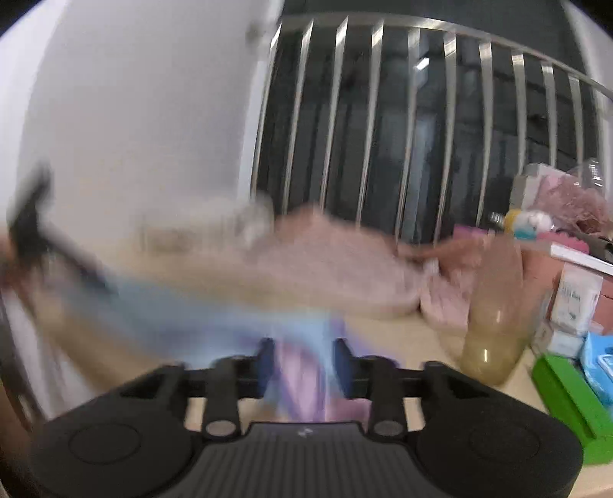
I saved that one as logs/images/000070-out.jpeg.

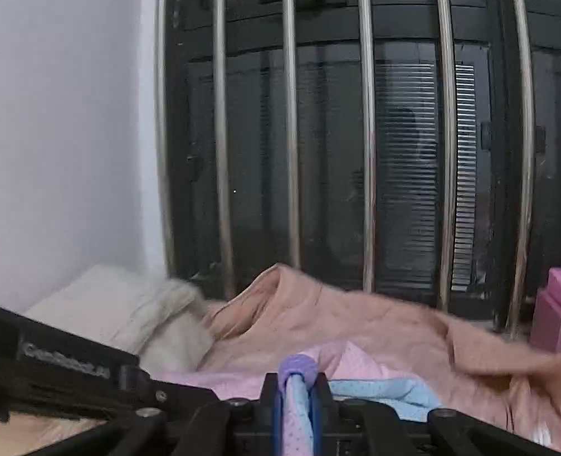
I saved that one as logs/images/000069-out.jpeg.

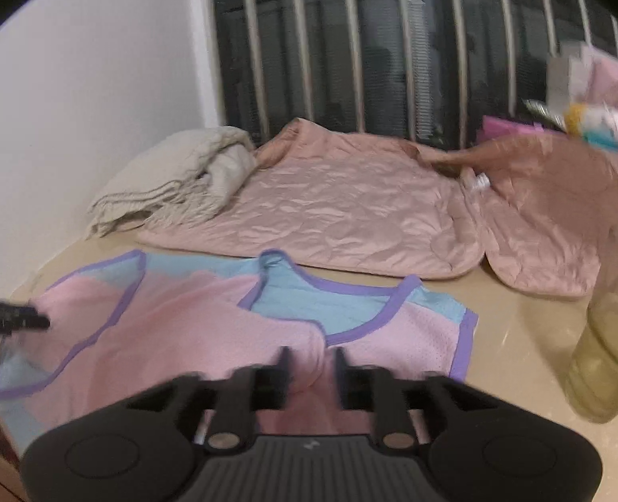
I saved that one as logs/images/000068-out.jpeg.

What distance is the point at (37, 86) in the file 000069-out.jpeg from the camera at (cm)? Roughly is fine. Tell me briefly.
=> 61 centimeters, roughly.
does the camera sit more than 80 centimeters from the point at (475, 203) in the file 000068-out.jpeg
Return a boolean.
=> False
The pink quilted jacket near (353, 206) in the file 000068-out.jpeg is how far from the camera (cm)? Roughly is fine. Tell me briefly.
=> It's roughly 41 centimeters from the lens.
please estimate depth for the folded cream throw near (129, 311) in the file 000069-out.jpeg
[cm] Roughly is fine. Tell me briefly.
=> It's 48 centimeters away.
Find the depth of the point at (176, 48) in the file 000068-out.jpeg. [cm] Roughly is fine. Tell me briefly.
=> Close to 70 centimeters.
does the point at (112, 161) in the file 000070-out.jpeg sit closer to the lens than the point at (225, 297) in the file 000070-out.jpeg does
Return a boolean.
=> False
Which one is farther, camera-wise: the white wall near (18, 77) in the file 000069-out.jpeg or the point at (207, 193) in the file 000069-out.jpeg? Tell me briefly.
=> Farther: the point at (207, 193) in the file 000069-out.jpeg
